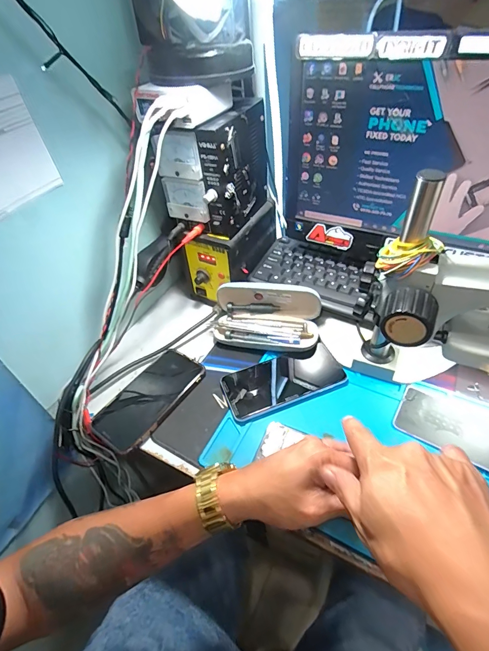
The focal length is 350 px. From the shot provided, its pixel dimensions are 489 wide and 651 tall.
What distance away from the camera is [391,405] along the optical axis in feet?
1.505

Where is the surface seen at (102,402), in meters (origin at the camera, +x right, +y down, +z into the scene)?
(-0.203, 0.110, 0.503)

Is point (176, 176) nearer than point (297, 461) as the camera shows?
No

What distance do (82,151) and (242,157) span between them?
8.19 inches

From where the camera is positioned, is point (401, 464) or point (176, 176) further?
point (176, 176)

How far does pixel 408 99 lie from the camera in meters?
0.394

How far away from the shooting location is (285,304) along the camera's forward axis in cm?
55.0

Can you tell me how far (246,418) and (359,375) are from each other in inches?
6.61

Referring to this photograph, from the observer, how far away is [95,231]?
465mm

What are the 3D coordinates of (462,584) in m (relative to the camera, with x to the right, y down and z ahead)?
(0.111, 0.132, 0.179)

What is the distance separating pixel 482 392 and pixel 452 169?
0.927ft

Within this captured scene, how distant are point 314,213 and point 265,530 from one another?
0.891 metres

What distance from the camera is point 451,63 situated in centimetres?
35.7

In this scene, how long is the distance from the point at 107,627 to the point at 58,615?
0.684 ft

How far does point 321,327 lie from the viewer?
0.549m

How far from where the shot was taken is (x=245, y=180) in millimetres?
503

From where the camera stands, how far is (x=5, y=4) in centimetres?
27.8

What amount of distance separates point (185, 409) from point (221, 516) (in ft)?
0.600

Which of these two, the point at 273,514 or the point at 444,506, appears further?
the point at 273,514

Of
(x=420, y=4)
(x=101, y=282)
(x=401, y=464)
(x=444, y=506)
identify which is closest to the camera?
(x=444, y=506)

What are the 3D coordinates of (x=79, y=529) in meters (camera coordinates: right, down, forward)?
(-0.159, 0.198, 0.339)

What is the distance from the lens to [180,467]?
42.8cm

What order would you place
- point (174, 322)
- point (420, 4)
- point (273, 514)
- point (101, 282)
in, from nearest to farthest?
point (273, 514) < point (101, 282) < point (174, 322) < point (420, 4)
